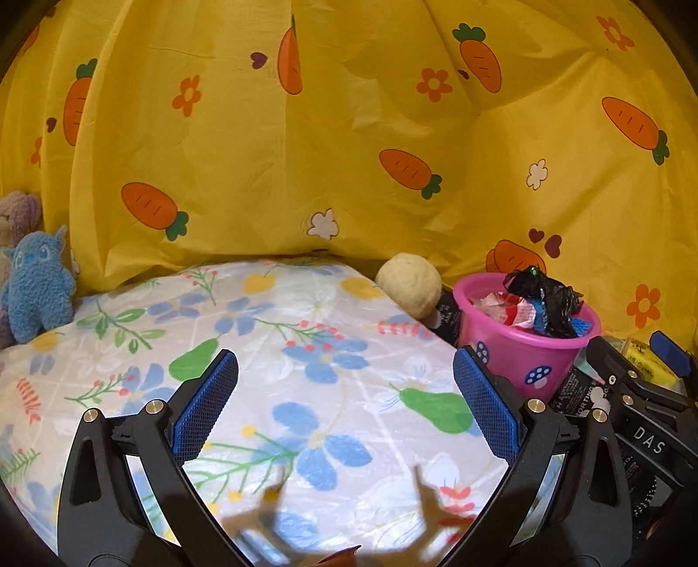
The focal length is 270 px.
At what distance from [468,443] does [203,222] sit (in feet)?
1.757

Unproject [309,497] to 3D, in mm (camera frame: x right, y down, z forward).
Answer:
(-28, 170, 152)

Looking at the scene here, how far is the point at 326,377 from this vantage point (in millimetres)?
283

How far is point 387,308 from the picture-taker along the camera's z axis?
1.388 ft

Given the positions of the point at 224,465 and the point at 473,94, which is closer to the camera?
the point at 224,465

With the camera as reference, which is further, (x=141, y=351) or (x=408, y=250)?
(x=408, y=250)

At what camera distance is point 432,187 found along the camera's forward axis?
23.41 inches

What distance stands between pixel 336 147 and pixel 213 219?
0.897 ft

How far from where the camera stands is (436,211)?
628mm

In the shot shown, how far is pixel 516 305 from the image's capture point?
26.3cm

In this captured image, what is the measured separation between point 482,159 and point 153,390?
760mm

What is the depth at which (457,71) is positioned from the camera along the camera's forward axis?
42.7cm

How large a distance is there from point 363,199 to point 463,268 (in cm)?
31.8

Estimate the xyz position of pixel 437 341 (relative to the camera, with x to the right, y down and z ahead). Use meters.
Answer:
(0.128, 0.088, 0.348)

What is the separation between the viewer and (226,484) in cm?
14.8

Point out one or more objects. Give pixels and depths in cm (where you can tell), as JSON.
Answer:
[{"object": "pale round ball", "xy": [409, 285], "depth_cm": 50.3}, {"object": "blue plush toy", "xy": [39, 288]}, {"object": "white floral sheet", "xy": [271, 349], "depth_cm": 31.6}]

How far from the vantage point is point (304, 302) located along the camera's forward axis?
0.415 m

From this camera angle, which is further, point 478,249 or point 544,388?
point 478,249
